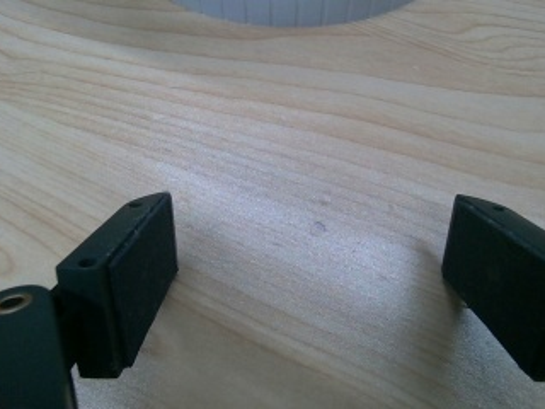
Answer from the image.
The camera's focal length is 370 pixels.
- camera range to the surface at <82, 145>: 12 centimeters
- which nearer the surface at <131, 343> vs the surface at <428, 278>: the surface at <131, 343>
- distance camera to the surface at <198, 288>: 10 centimeters
